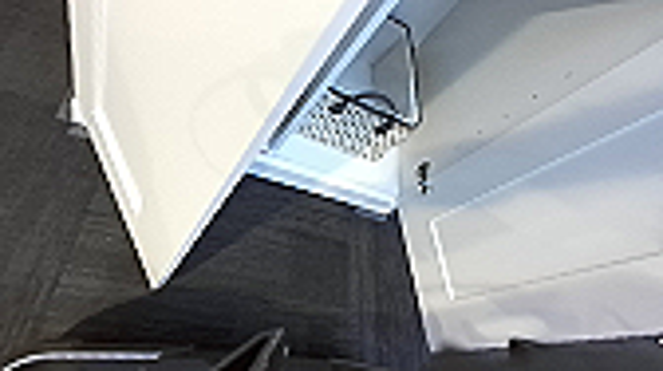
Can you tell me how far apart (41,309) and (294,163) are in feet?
1.785

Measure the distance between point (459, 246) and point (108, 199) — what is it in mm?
754

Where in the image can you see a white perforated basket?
[353, 128]

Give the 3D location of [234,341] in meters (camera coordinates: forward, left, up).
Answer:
(0.714, 0.185, -0.295)

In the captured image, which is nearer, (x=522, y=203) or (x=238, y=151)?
(x=238, y=151)

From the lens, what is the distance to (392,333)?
918mm

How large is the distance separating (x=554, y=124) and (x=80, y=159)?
910 mm

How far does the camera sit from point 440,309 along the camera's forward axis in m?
0.846

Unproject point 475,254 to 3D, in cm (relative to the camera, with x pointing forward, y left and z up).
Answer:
(78.0, -32.8, -13.0)

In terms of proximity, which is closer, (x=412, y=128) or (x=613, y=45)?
(x=613, y=45)

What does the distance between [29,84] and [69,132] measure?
120mm

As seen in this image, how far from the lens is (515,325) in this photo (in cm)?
68.6

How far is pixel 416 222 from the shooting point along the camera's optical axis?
0.946 metres

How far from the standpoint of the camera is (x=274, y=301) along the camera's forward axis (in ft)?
2.582

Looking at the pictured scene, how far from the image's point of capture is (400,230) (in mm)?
1079

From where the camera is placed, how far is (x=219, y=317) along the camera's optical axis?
715 mm

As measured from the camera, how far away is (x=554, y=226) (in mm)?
642

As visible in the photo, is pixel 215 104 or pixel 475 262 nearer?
pixel 215 104
